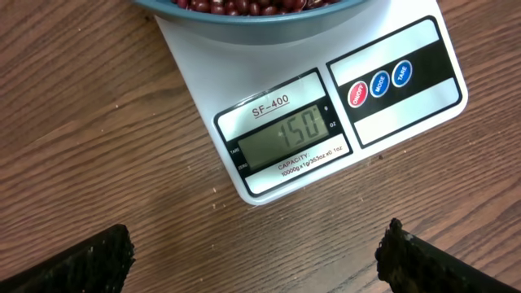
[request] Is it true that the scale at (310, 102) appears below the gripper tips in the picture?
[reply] no
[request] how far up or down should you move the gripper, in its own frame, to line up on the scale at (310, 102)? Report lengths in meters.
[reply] 0.027 up
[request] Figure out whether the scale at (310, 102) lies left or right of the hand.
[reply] right
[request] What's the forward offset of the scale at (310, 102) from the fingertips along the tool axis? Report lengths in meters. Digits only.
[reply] 0.082
